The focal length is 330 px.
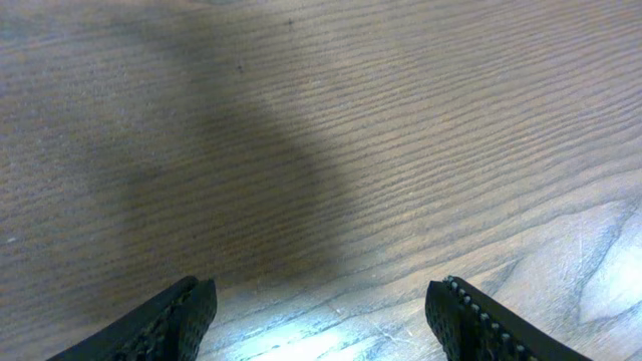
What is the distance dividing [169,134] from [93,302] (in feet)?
0.24

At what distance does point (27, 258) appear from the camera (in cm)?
12.5

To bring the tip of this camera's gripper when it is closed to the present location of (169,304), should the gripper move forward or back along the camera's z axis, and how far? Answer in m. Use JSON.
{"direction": "back", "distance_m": 0.017}

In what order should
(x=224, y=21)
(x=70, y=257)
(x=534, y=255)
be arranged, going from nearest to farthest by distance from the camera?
(x=70, y=257) < (x=224, y=21) < (x=534, y=255)

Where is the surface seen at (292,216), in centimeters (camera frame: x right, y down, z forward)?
(-1.5, 1.6, 15.4)

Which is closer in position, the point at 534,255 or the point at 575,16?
the point at 534,255

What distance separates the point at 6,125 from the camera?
13.1 centimetres

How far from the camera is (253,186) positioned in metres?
0.15

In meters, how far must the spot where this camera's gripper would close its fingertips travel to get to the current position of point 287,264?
0.06

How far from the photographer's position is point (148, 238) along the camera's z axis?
13.7 cm

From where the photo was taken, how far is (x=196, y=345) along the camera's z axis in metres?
0.10

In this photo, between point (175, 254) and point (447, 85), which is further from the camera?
point (447, 85)

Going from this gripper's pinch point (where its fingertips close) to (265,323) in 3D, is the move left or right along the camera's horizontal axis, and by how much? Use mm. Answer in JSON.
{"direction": "left", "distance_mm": 25}

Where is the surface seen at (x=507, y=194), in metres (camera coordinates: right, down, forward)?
(0.105, 0.007, 0.186)

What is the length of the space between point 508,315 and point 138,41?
17.7cm

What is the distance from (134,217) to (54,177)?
0.115ft

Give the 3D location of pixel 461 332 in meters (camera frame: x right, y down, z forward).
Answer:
(0.037, 0.040, 0.085)

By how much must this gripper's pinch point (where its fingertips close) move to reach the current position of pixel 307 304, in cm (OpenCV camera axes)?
(-0.6, 2.2, 5.2)

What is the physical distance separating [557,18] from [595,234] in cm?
14.8

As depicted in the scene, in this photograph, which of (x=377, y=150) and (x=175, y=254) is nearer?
(x=175, y=254)

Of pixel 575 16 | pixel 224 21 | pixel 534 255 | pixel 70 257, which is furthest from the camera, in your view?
pixel 575 16

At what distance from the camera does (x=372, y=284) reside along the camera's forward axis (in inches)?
6.18

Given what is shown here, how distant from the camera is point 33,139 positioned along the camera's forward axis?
13.3 centimetres

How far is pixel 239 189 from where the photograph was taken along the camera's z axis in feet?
0.49

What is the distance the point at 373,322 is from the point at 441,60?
151 millimetres

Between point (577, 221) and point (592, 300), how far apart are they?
0.05 metres

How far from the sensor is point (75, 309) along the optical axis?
126 mm
